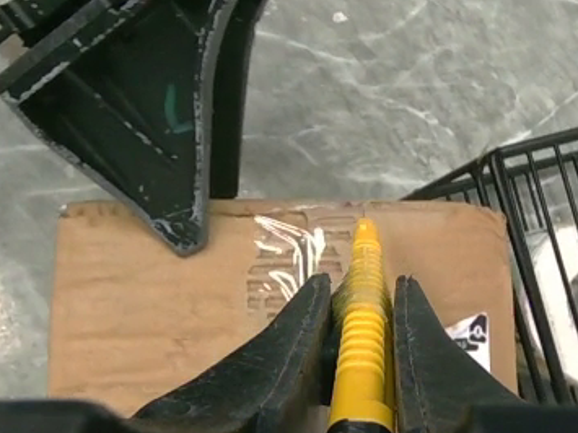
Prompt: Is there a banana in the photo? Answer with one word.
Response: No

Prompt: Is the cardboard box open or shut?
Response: The cardboard box is shut.

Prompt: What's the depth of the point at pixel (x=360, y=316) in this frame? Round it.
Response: roughly 12 cm

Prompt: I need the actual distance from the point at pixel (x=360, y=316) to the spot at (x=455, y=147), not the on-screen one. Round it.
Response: roughly 38 cm

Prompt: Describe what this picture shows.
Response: A black gripper with a yellow ribbed, tapered object between its fingers is over a cardboard box on a grey marbled surface, with a black wire basket to the right and a black plastic object at the upper left.

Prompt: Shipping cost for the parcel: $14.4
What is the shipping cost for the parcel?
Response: The shipping cost for the parcel is $14.4.

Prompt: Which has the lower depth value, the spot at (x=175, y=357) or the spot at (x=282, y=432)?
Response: the spot at (x=282, y=432)

